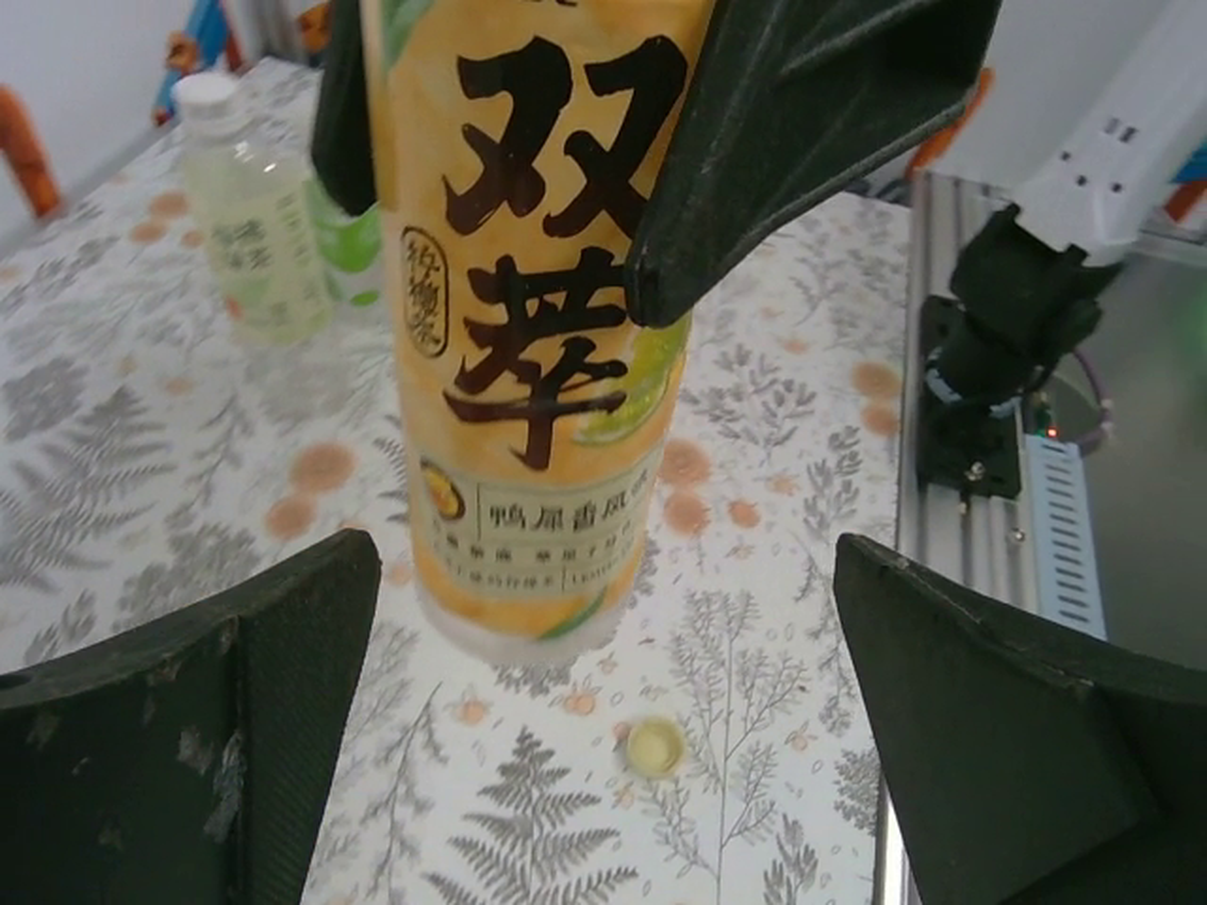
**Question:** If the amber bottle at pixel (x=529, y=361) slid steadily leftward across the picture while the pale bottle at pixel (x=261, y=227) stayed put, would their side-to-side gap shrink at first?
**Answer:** yes

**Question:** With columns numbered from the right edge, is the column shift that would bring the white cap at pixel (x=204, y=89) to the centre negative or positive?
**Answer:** negative

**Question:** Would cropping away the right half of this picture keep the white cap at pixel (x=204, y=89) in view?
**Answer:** yes

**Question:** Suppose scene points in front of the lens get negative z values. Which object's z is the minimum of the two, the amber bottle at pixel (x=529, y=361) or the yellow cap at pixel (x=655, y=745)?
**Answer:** the yellow cap

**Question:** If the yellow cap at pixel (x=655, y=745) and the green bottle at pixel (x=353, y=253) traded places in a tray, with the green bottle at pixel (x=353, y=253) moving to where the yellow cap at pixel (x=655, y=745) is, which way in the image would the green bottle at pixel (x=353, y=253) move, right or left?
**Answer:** right

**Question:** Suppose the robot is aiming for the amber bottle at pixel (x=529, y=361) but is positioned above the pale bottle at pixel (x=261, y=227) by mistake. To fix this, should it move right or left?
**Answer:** right

